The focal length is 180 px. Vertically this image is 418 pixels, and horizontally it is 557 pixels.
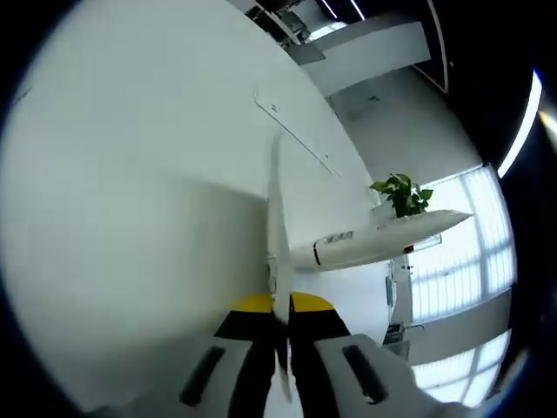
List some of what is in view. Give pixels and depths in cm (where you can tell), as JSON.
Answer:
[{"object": "white tube", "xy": [374, 239], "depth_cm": 14.1}, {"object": "green plant", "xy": [402, 194], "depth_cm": 76.4}, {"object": "thin white strip", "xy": [278, 226]}]

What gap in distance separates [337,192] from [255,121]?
274 millimetres

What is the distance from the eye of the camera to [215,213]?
0.141m

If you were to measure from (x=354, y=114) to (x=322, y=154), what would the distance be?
9.577ft

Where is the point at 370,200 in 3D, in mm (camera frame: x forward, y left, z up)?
(924, -486, 46)

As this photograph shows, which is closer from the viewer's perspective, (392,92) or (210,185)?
(210,185)

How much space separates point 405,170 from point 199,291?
2.685 meters

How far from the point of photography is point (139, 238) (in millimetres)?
87

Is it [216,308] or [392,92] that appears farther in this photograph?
[392,92]

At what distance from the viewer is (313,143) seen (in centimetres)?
39.7

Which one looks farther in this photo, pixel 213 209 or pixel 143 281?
pixel 213 209

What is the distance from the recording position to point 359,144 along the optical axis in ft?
8.311

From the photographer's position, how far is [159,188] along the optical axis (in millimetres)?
106

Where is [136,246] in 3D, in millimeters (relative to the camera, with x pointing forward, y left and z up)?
(83, 88, -22)

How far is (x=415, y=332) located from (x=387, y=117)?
10.227 feet

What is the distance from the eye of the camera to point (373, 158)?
2359 mm

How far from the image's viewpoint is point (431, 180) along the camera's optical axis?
5.940ft

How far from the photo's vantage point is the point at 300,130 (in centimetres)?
35.7
